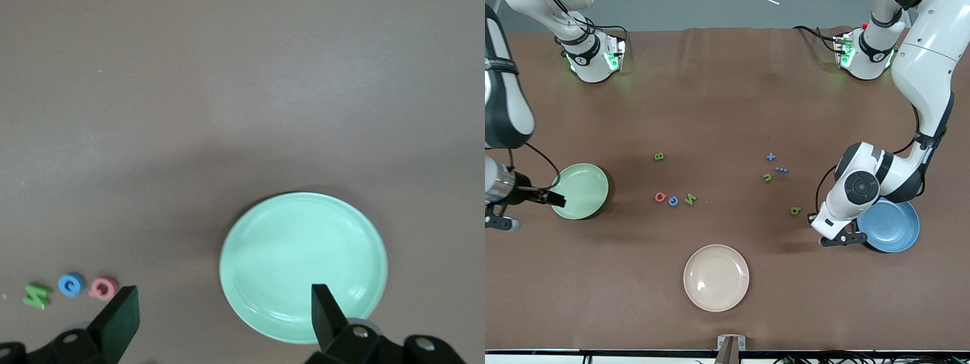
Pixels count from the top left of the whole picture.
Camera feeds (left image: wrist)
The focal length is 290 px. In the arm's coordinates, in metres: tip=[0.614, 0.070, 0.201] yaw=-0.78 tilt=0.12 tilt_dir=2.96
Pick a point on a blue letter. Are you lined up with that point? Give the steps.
Blue letter: at (69, 285)
Going straight down, the gripper lands at: (249, 200)
Error right in the picture ≈ -0.252 m
Error up in the picture ≈ -0.122 m
Picture right, in the arm's axes = (cos(yaw), sin(yaw)) = (cos(-0.78), sin(-0.78)) = (0.711, -0.703)
Picture up, in the arm's axes = (-sin(yaw), cos(yaw)) = (0.703, 0.711)
Move = error right × picture right + error up × picture up = -0.252 × (0.711, -0.703) + (-0.122) × (0.703, 0.711) = (-0.265, 0.090) m
Goal = tip + move = (0.614, 0.070) + (-0.265, 0.090) = (0.349, 0.160) m
Length of the move = √((-0.265)² + 0.090²) = 0.280 m
Lined up (within 0.02 m)? 0.280 ≥ 0.02, so no
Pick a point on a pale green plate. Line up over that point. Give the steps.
Pale green plate: at (303, 261)
Going straight down, the gripper lands at: (249, 200)
Error right in the picture ≈ 0.068 m
Error up in the picture ≈ -0.079 m
Picture right, in the arm's axes = (cos(yaw), sin(yaw)) = (cos(-0.78), sin(-0.78)) = (0.711, -0.703)
Picture up, in the arm's axes = (-sin(yaw), cos(yaw)) = (0.703, 0.711)
Move = error right × picture right + error up × picture up = 0.068 × (0.711, -0.703) + (-0.079) × (0.703, 0.711) = (-0.007, -0.104) m
Goal = tip + move = (0.614, 0.070) + (-0.007, -0.104) = (0.607, -0.034) m
Length of the move = √((-0.007)² + (-0.104)²) = 0.104 m
Lined up before the move (within 0.02 m)? 0.104 ≥ 0.02, so no
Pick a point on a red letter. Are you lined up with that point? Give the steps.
Red letter: at (102, 287)
Going straight down, the gripper lands at: (249, 200)
Error right in the picture ≈ -0.208 m
Error up in the picture ≈ -0.127 m
Picture right, in the arm's axes = (cos(yaw), sin(yaw)) = (cos(-0.78), sin(-0.78)) = (0.711, -0.703)
Picture up, in the arm's axes = (-sin(yaw), cos(yaw)) = (0.703, 0.711)
Move = error right × picture right + error up × picture up = -0.208 × (0.711, -0.703) + (-0.127) × (0.703, 0.711) = (-0.237, 0.056) m
Goal = tip + move = (0.614, 0.070) + (-0.237, 0.056) = (0.377, 0.126) m
Length of the move = √((-0.237)² + 0.056²) = 0.244 m
Lined up (within 0.02 m)? 0.244 ≥ 0.02, so no
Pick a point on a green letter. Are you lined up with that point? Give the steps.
Green letter: at (36, 295)
Going straight down, the gripper lands at: (249, 200)
Error right in the picture ≈ -0.302 m
Error up in the picture ≈ -0.138 m
Picture right, in the arm's axes = (cos(yaw), sin(yaw)) = (cos(-0.78), sin(-0.78)) = (0.711, -0.703)
Picture up, in the arm's axes = (-sin(yaw), cos(yaw)) = (0.703, 0.711)
Move = error right × picture right + error up × picture up = -0.302 × (0.711, -0.703) + (-0.138) × (0.703, 0.711) = (-0.312, 0.114) m
Goal = tip + move = (0.614, 0.070) + (-0.312, 0.114) = (0.302, 0.184) m
Length of the move = √((-0.312)² + 0.114²) = 0.332 m
Lined up (within 0.02 m)? 0.332 ≥ 0.02, so no
